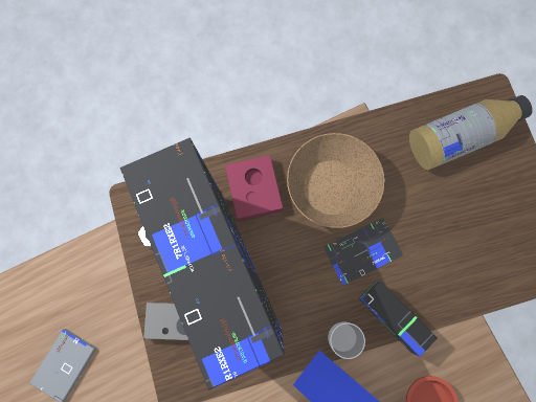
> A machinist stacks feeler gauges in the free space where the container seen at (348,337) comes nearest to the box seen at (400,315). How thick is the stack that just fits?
2.7 centimetres
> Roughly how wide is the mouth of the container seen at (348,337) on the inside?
3.7 centimetres
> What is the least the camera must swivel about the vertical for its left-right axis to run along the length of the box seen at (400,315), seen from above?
46 degrees
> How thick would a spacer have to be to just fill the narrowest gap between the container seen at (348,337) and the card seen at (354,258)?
4.6 centimetres
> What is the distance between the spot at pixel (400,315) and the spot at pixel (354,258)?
9.0 centimetres
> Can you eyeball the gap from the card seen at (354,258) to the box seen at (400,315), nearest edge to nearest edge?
1.3 centimetres
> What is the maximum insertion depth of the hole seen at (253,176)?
1.3 centimetres
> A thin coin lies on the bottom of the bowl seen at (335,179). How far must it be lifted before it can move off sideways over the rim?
4.3 centimetres
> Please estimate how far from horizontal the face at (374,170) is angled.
66 degrees
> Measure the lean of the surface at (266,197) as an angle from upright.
90 degrees
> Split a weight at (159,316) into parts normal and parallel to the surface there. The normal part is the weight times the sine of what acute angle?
90 degrees
